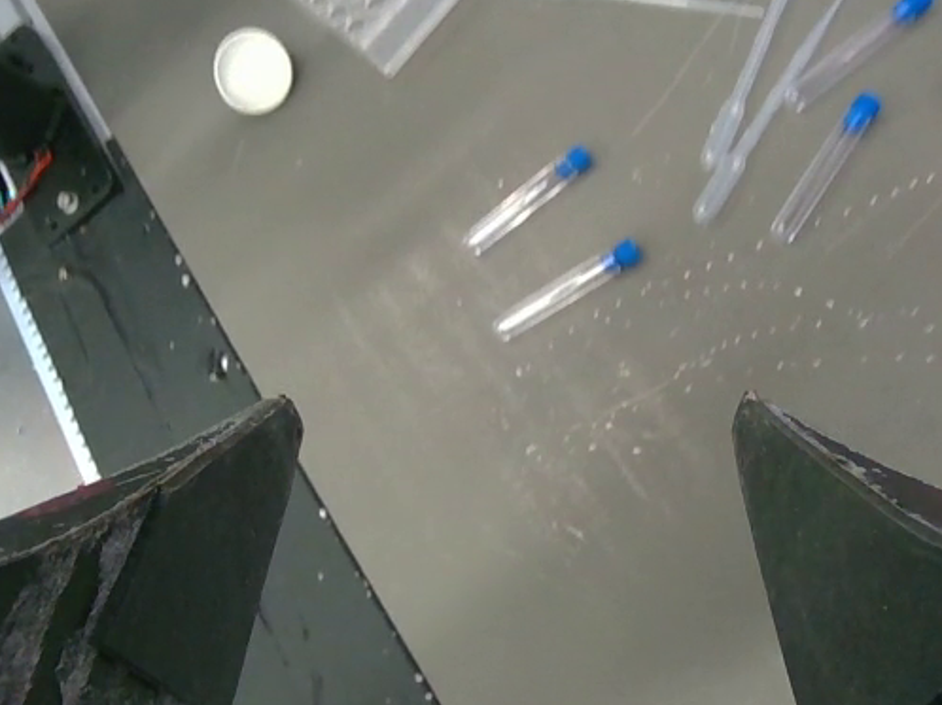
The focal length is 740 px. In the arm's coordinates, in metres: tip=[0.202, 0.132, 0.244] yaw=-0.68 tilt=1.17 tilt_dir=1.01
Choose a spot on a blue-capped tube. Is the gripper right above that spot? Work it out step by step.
Blue-capped tube: at (623, 256)
Where the gripper would land: (650, 487)
Gap right in the image ≈ -0.007 m
Gap up in the image ≈ 0.118 m
Image right, in the arm's axes = (cos(yaw), sin(yaw)) = (cos(-0.68), sin(-0.68)) = (0.778, -0.629)
Image up, in the arm's axes = (-sin(yaw), cos(yaw)) = (0.629, 0.778)
Move = gap right × image right + gap up × image up = -0.007 × (0.778, -0.629) + 0.118 × (0.629, 0.778) = (0.069, 0.096) m
Target = tip + move = (0.202, 0.132) + (0.069, 0.096) = (0.271, 0.228) m
Length of the move = √(0.069² + 0.096²) = 0.118 m
Lined up (within 0.02 m)? 0.118 ≥ 0.02, so no
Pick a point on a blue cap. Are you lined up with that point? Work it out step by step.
Blue cap: at (914, 4)
Where the gripper would land: (650, 487)
Gap right in the image ≈ 0.148 m
Gap up in the image ≈ 0.235 m
Image right, in the arm's axes = (cos(yaw), sin(yaw)) = (cos(-0.68), sin(-0.68)) = (0.778, -0.629)
Image up, in the arm's axes = (-sin(yaw), cos(yaw)) = (0.629, 0.778)
Move = gap right × image right + gap up × image up = 0.148 × (0.778, -0.629) + 0.235 × (0.629, 0.778) = (0.263, 0.090) m
Target = tip + move = (0.202, 0.132) + (0.263, 0.090) = (0.465, 0.222) m
Length of the move = √(0.263² + 0.090²) = 0.278 m
Lined up (within 0.02 m)? 0.278 ≥ 0.02, so no
